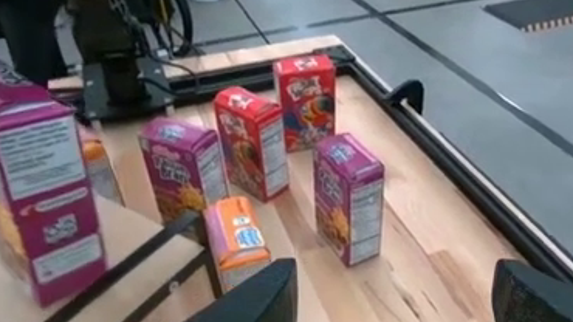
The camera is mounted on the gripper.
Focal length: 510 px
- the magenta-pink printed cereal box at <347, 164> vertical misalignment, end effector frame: Down: 8.5 cm
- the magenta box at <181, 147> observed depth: 50.5 cm
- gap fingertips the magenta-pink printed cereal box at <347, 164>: 37.4 cm
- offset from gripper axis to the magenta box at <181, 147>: Left: 18.1 cm, then down: 7.7 cm
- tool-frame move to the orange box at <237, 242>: Left: 10.0 cm, then down: 11.7 cm, then forward: 26.1 cm
